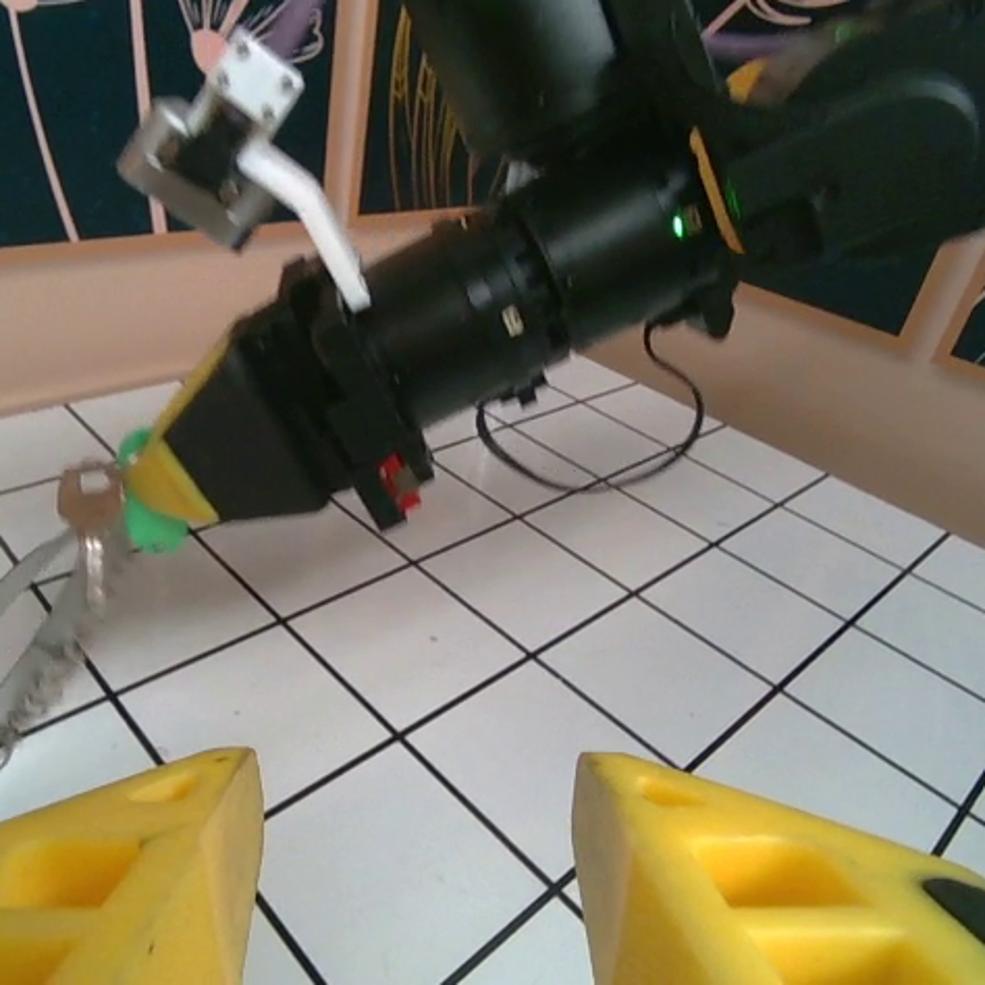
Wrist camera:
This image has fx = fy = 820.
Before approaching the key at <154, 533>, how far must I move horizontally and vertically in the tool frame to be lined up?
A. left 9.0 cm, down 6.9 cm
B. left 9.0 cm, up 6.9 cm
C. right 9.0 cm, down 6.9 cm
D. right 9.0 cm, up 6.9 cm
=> A
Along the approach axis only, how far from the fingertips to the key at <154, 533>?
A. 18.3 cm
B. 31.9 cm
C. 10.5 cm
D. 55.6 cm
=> A
